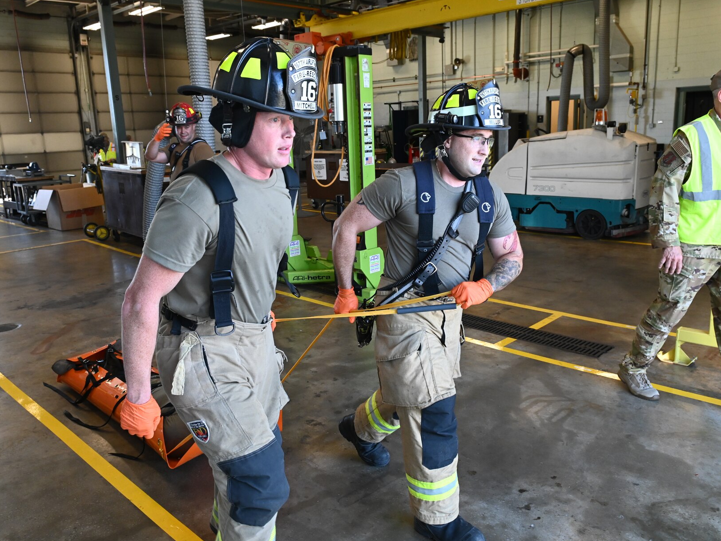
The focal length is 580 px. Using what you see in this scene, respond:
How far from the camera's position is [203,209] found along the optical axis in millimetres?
1894

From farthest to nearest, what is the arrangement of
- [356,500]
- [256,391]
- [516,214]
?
[516,214] → [356,500] → [256,391]

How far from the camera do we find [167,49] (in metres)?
24.2

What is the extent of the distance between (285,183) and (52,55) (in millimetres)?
23676

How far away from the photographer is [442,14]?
9358 mm

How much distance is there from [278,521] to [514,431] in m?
1.72

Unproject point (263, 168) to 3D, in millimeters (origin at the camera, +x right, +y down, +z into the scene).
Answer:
(-354, -374, 2112)

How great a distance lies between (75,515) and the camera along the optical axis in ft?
10.3

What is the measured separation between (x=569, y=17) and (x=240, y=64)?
1758cm

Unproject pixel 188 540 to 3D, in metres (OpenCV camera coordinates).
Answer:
(-0.87, 1.37, 2.93)

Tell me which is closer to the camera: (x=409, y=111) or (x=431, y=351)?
(x=431, y=351)

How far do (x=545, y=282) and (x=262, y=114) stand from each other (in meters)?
6.34

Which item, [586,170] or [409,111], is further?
[409,111]

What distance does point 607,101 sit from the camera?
13.9 meters

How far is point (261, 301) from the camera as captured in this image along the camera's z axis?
216 cm

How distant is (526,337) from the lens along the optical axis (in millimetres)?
5723

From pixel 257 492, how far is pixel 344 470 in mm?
1516

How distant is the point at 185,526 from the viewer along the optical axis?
3034 millimetres

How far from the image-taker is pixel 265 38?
218cm

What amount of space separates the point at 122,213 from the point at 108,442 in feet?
25.8

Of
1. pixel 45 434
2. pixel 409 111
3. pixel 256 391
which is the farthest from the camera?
pixel 409 111

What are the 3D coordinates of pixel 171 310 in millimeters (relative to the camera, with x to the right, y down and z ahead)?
(-692, 146, 2110)

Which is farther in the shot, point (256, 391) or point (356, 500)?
point (356, 500)
